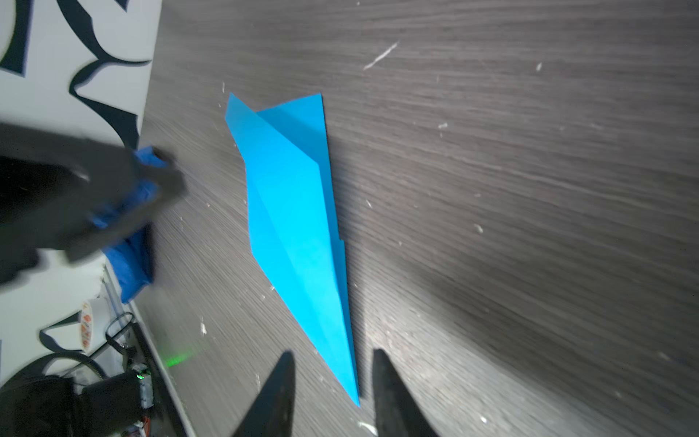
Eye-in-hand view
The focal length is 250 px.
i need the depth for the plane at (295, 227)
[meters]
0.160 m

i need the depth for the surface at (589, 361)
[meters]
0.095 m

i need the depth for the surface at (216, 289)
[meters]
0.254 m

i need the depth for the surface at (86, 382)
[meters]
0.294 m

i need the depth for the surface at (229, 329)
[meters]
0.237 m

i need the depth for the surface at (147, 17)
[meters]
0.414 m

